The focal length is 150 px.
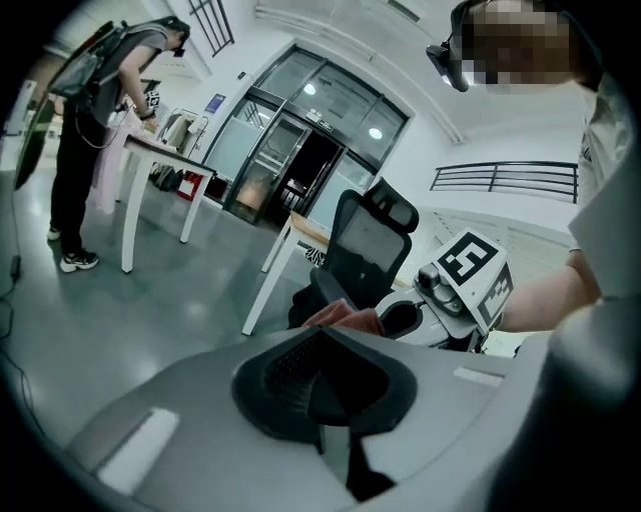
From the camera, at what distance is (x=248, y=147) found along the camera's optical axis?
2.546 metres

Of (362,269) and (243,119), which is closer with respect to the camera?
(362,269)

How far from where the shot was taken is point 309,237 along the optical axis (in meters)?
0.673

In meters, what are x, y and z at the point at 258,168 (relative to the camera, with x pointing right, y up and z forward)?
(-1.239, 1.724, 2.734)

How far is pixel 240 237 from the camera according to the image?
2.094m

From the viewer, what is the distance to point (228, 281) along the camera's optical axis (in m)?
1.134

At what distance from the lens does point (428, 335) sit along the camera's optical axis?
0.122 m

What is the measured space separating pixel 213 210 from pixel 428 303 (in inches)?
126.69

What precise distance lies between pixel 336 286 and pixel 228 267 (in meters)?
1.307

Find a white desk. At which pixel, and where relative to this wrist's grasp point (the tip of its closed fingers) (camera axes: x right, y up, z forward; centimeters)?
(297, 229), offset (-10.4, 15.7, 54.5)

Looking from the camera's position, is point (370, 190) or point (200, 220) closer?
point (370, 190)

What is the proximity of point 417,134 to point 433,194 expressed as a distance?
1559 mm

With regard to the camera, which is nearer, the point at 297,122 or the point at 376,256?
the point at 376,256

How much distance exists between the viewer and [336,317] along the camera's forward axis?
0.151m

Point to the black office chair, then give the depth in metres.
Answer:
(368, 237), 0.682 metres

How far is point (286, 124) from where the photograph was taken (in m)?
2.541

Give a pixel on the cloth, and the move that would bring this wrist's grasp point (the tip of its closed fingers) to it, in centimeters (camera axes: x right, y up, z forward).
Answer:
(345,316), offset (1.8, -1.2, 3.8)

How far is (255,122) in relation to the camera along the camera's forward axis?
2.414m

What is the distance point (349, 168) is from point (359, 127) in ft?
3.426

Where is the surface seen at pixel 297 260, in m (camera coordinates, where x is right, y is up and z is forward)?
(-0.383, -0.132, 2.626)
